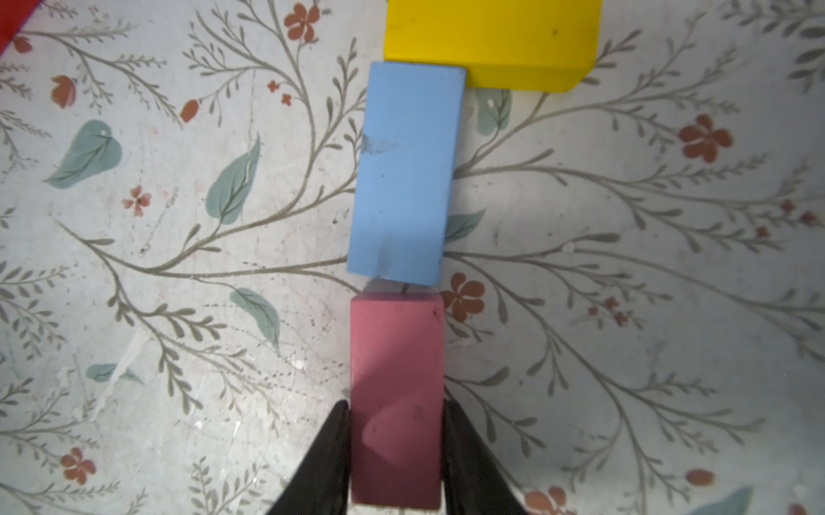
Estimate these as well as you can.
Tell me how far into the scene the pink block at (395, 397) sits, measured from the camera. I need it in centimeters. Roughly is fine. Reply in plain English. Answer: The picture puts the pink block at (395, 397) at a depth of 9 cm.
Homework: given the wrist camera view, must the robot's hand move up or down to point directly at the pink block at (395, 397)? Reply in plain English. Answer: For the fingers to point right at the pink block at (395, 397), the wrist-cam view says move up.
